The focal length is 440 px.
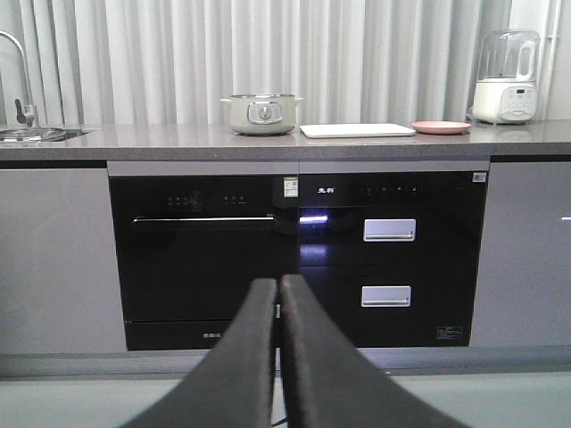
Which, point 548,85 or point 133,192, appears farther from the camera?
point 548,85

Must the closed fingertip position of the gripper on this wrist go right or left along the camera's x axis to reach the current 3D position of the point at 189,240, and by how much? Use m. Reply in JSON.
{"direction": "left", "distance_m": 0.275}

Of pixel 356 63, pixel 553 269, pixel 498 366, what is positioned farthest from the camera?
pixel 356 63

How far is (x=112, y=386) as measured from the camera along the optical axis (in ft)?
5.027

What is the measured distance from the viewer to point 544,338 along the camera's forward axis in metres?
1.555

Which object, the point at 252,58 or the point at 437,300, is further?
the point at 252,58

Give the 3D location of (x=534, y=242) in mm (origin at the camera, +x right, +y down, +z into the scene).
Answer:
(841, 154, 1448)

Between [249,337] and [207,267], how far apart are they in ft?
4.592

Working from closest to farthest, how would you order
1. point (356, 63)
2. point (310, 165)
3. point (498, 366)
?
point (310, 165) → point (498, 366) → point (356, 63)

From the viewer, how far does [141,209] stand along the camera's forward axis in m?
1.393

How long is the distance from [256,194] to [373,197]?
371 mm

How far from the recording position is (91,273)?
1447 mm

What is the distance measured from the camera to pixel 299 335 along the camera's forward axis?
0.086m

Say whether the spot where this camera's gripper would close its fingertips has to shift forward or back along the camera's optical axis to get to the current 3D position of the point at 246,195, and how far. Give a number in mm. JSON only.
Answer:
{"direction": "forward", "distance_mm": 1277}

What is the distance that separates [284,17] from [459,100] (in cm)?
85.3

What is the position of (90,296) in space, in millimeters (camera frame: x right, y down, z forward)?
(-610, 334, 1472)

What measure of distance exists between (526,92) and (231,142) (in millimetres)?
1176

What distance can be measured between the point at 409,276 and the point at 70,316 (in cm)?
114.0

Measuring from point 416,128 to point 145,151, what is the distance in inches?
36.60

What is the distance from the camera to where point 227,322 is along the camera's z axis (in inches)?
59.56

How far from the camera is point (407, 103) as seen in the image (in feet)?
6.413

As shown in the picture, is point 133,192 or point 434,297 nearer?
point 133,192

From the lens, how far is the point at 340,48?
1.918m

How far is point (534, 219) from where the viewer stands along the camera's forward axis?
142.5 centimetres

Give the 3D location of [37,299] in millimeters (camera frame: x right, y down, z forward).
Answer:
(-785, 342, 1472)

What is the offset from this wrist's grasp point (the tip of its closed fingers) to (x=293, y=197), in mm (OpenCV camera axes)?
(56, -23, 1281)

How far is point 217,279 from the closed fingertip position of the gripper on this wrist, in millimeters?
1383
